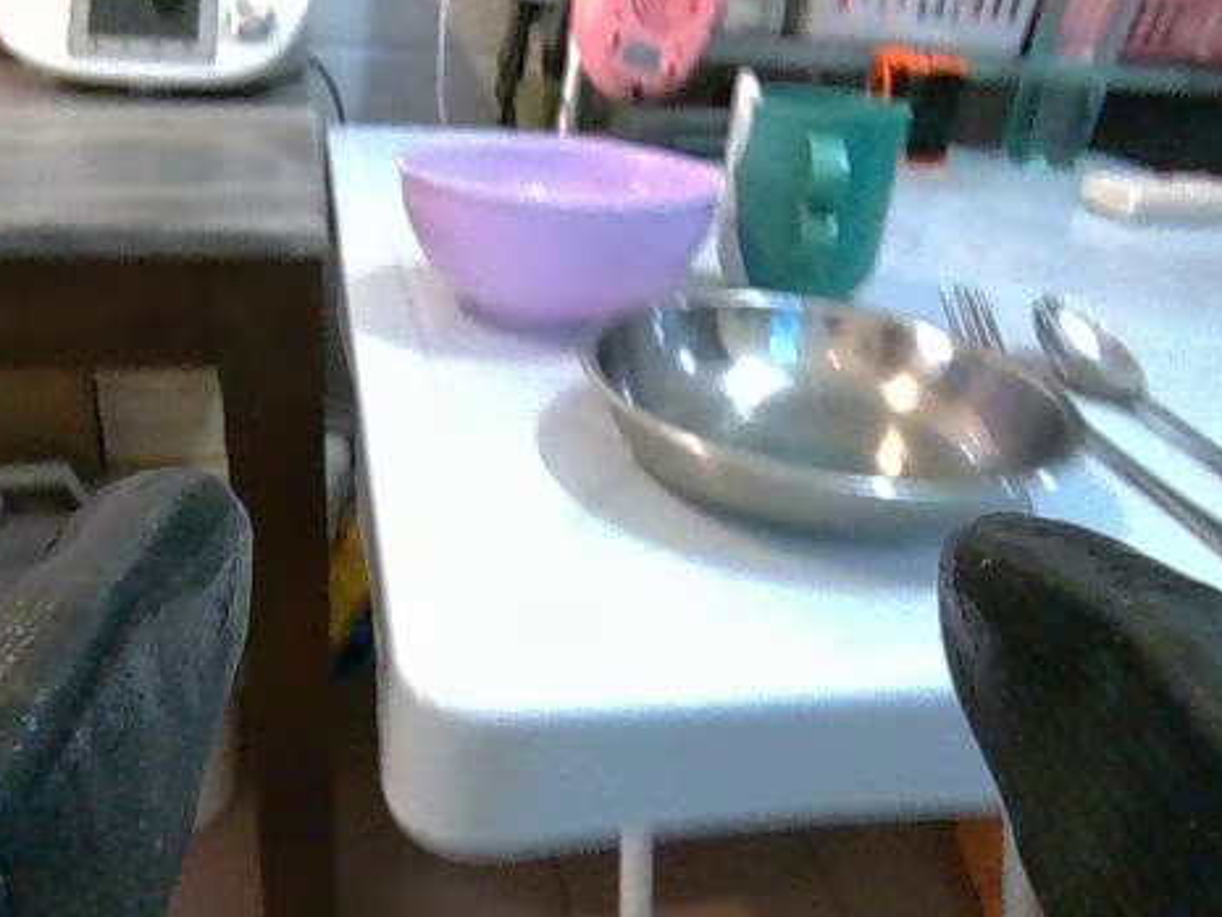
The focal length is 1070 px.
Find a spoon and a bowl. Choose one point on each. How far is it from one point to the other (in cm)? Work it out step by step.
Spoon: at (1091, 358), depth: about 44.0 cm
Bowl: at (550, 227), depth: about 40.6 cm
Gap across the image: about 22.9 cm
Depth gap = 44.0 - 40.6 = 3.4 cm
Distance = sqrt(gap across the image^2 + depth gap^2) = sqrt(22.9^2 + 3.4^2) = 23.2 cm
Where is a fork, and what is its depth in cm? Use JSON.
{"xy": [971, 311], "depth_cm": 53.2}
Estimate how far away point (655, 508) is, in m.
0.323
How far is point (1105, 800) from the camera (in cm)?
7.5
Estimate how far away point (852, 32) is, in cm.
92.1
